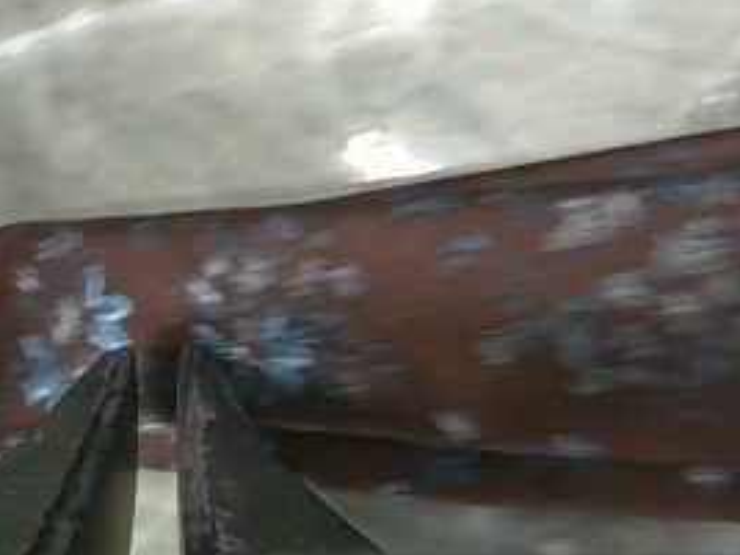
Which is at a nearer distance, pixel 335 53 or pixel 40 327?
pixel 335 53

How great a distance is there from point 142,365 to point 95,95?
4.1cm

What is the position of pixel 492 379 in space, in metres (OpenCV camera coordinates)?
(0.014, 0.012, 0.130)

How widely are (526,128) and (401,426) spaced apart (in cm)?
4.0

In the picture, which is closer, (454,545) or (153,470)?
(454,545)

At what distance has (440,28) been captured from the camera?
13.2 cm

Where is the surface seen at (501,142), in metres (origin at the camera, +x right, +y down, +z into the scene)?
(0.015, -0.016, 0.132)

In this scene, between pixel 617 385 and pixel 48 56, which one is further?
pixel 48 56

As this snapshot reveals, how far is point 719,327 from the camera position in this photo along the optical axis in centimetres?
11.8

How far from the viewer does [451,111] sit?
0.438 feet

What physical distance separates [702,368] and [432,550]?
1.83 inches

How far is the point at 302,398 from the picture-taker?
142 mm

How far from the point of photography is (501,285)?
0.416 feet

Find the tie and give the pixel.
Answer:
(586, 313)

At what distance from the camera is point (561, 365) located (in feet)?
0.413

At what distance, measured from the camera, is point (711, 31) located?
0.391ft

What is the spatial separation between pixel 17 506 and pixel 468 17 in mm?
76

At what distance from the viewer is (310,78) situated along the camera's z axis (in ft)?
0.463
